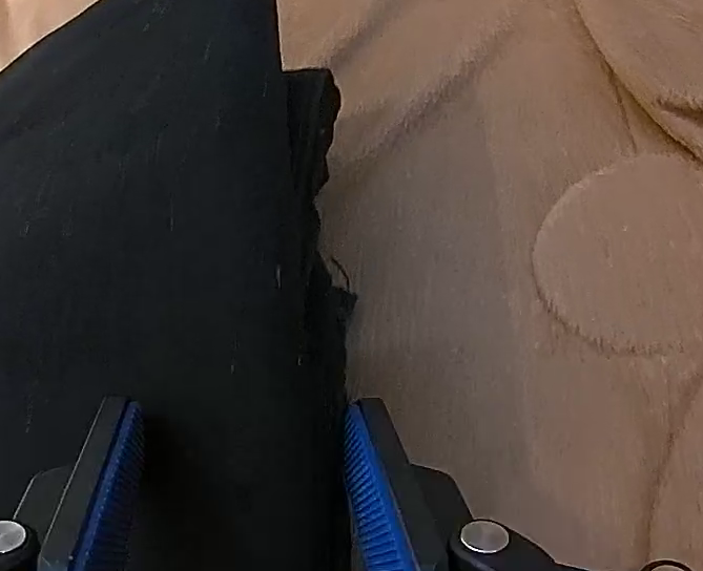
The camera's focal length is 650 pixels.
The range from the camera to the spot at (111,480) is nine centimetres.
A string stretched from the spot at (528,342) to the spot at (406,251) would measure five centimetres.
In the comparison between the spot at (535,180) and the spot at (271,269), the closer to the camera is the spot at (271,269).
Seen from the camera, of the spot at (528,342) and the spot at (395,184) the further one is the spot at (395,184).
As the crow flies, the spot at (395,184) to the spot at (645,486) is twelve centimetres.
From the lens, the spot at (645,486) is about fifteen centimetres away.
